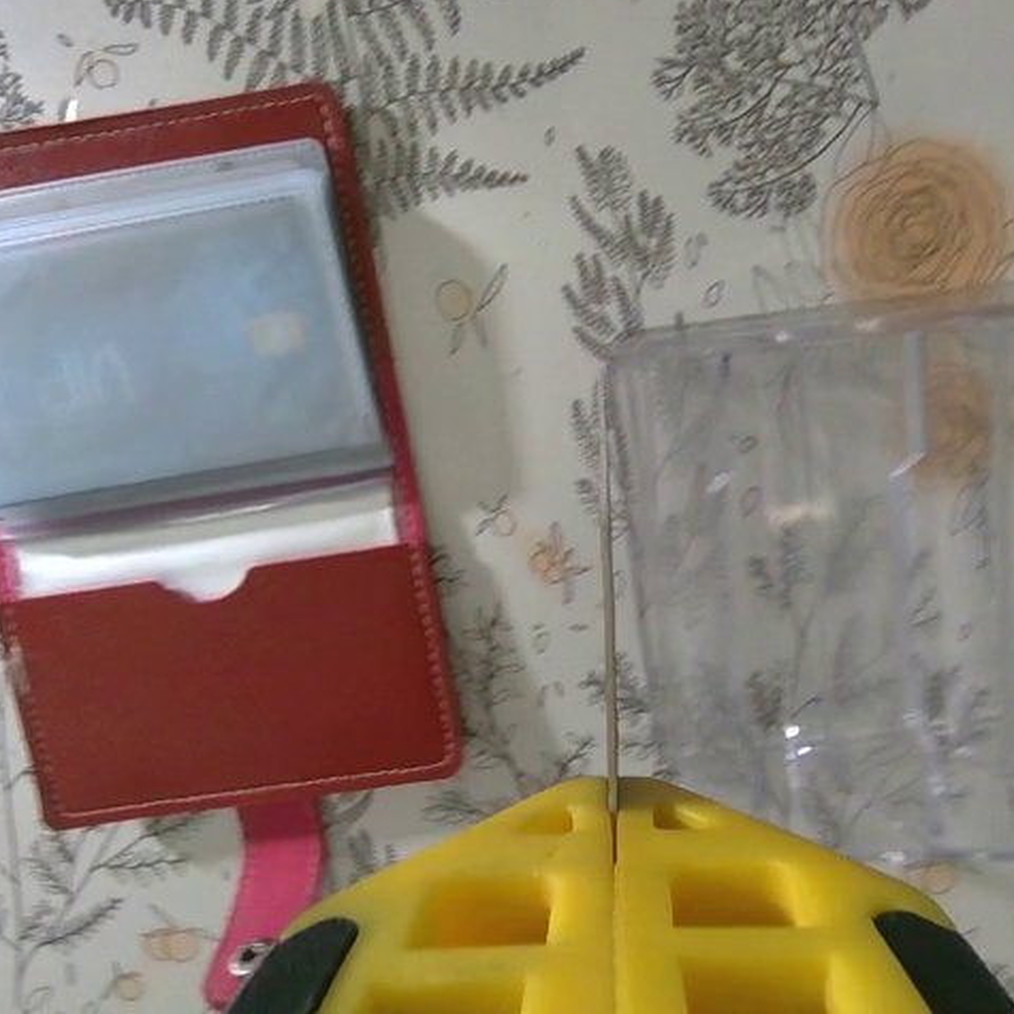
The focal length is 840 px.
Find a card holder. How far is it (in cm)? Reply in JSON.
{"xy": [218, 607], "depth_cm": 19.4}
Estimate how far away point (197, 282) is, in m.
0.173
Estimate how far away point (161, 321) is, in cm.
17.5
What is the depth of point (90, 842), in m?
0.215
